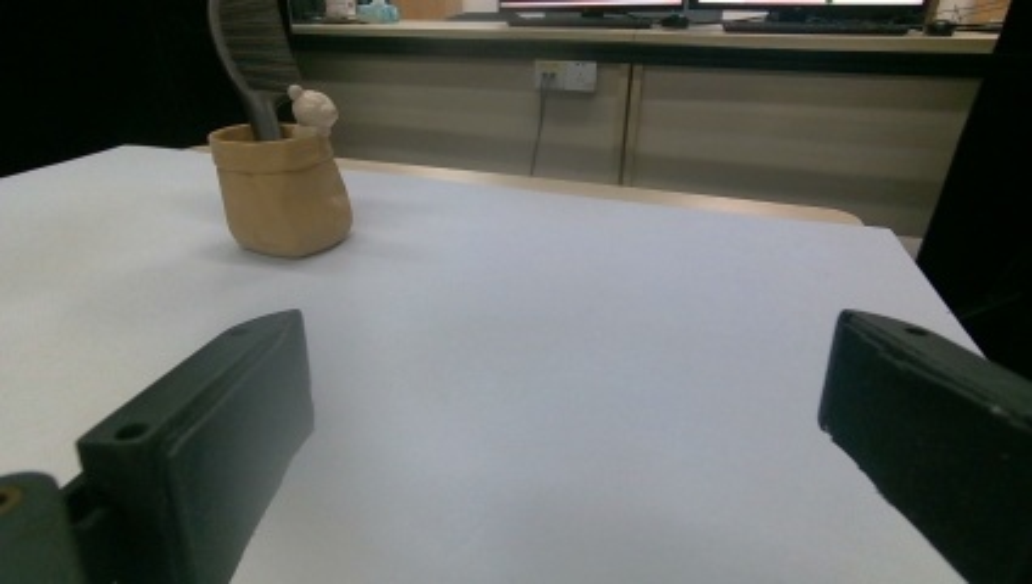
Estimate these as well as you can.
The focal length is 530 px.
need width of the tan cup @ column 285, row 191 The tan cup @ column 285, row 191: about 75 millimetres.
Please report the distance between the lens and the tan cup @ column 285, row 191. The camera is 337 millimetres from the tan cup @ column 285, row 191.
